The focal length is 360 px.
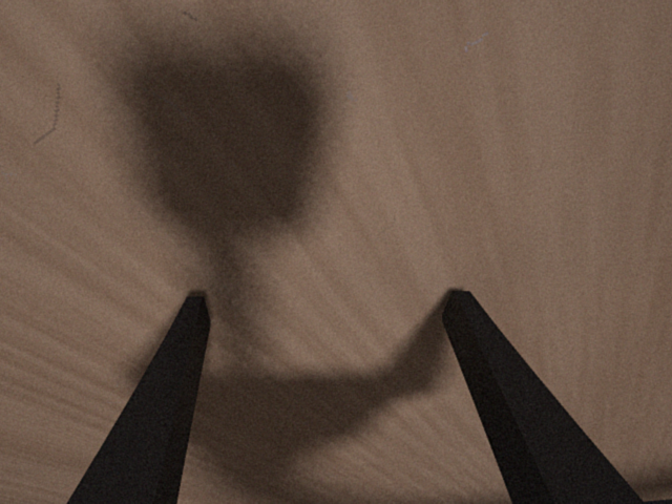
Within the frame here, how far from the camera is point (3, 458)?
0.599ft

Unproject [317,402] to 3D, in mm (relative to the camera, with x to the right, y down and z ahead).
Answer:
(-8, 61, 146)

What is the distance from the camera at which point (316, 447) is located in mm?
185

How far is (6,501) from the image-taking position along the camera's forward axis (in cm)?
25.4

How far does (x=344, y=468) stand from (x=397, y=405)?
9.3 centimetres

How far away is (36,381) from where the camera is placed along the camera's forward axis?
123 mm

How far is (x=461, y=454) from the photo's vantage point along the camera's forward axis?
20.0 cm

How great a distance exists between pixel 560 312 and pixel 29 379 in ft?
0.583

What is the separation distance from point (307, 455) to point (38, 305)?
0.504ft

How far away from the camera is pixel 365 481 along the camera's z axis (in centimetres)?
23.6

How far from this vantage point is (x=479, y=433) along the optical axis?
177 millimetres

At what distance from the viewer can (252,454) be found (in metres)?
0.190

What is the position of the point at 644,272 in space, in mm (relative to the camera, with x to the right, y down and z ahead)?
(76, 5, 98)

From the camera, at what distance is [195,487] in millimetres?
237

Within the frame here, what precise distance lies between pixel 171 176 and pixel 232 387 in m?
0.094

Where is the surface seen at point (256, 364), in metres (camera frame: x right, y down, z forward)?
(-0.028, 0.039, 0.122)
